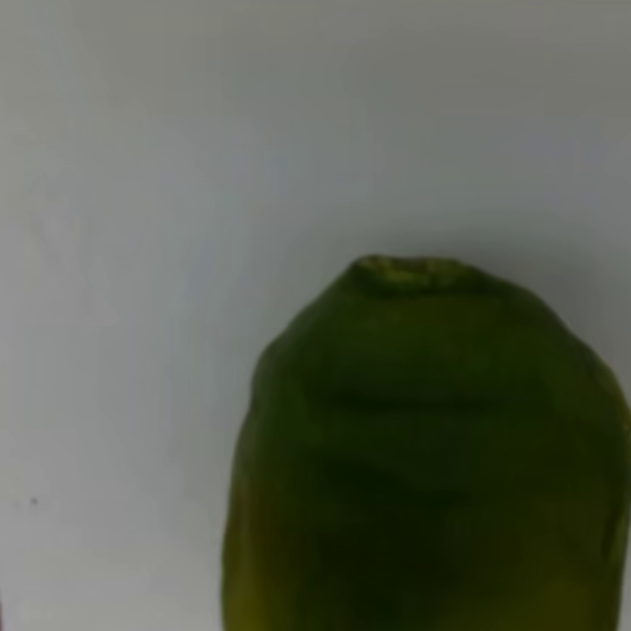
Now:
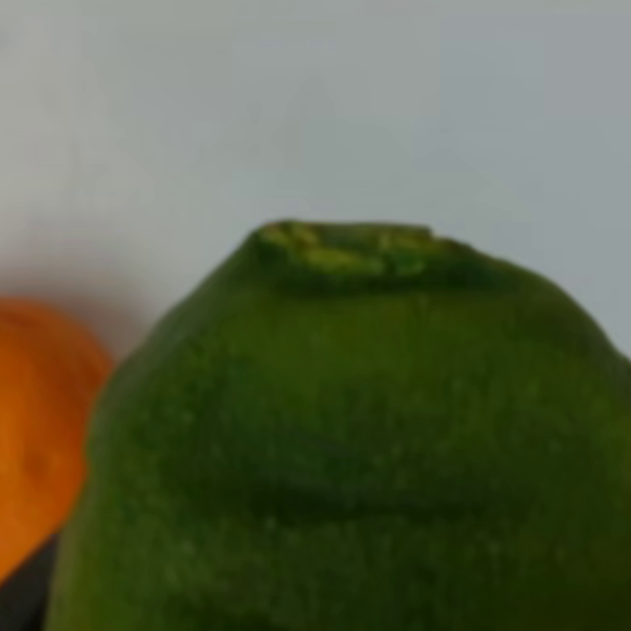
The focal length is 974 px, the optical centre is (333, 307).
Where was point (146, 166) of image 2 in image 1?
[29, 583]
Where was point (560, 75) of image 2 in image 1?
hidden
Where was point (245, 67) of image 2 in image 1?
[100, 434]
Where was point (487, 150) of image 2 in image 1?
hidden
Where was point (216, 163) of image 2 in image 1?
[104, 551]
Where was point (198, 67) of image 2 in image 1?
[49, 454]
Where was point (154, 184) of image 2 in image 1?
[45, 599]
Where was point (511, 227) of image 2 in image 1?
hidden
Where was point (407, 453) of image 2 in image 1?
moved
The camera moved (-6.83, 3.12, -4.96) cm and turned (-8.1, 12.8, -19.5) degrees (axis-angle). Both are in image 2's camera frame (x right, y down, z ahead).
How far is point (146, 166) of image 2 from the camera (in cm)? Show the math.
Same point in image 1: (29, 583)
Lens distortion: small
Corrected for the turn = (29, 583) rotated by (8.1, -12.8, 19.5) degrees = (-279, 298)
Disparity in x = -279 - 146 = -425 px
Pixels from centre = -279 - 333 = -612 px
Depth = (focal length * move right - pixels from centre * move ahead) / disparity = (974 * (-6.83) - (-612) * (-4.96)) / (-425) = (-6652.42 - 3035.52) / (-425) = -9687.94 / (-425) = 22.8 cm
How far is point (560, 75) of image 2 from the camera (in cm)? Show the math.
Same point in image 1: hidden, so can't triangulate
Depth ≈ 24.2 cm
